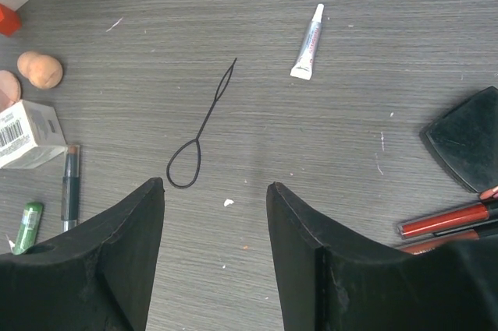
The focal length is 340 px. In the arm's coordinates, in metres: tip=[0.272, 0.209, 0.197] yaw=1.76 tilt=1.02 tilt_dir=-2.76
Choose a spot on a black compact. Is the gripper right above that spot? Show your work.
Black compact: pixel (485, 140)
Going straight down, the gripper lands at: (275, 188)
Gap right in the picture ~ 0.168 m
Gap up in the picture ~ 0.036 m
Picture right, in the arm's axes = (cos(yaw), sin(yaw)) = (cos(1.76), sin(1.76)) = (-0.188, 0.982)
Picture up, in the arm's axes = (-sin(yaw), cos(yaw)) = (-0.982, -0.188)
Move = gap right * picture right + gap up * picture up = 0.168 * (-0.188, 0.982) + 0.036 * (-0.982, -0.188) = (-0.067, 0.158) m
Goal = tip + move = (0.272, 0.209) + (-0.067, 0.158) = (0.205, 0.367) m
Length of the move = sqrt((-0.067)**2 + 0.158**2) = 0.172 m
Lined up (within 0.02 m)? 0.172 >= 0.02, so no
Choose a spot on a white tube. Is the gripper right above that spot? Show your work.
White tube: pixel (301, 70)
Going straight down, the gripper lands at: (275, 188)
Gap right in the picture ~ 0.029 m
Gap up in the picture ~ 0.111 m
Picture right, in the arm's axes = (cos(yaw), sin(yaw)) = (cos(1.76), sin(1.76)) = (-0.188, 0.982)
Picture up, in the arm's axes = (-sin(yaw), cos(yaw)) = (-0.982, -0.188)
Move = gap right * picture right + gap up * picture up = 0.029 * (-0.188, 0.982) + 0.111 * (-0.982, -0.188) = (-0.114, 0.008) m
Goal = tip + move = (0.272, 0.209) + (-0.114, 0.008) = (0.158, 0.217) m
Length of the move = sqrt((-0.114)**2 + 0.008**2) = 0.114 m
Lined up (within 0.02 m)? 0.114 >= 0.02, so no
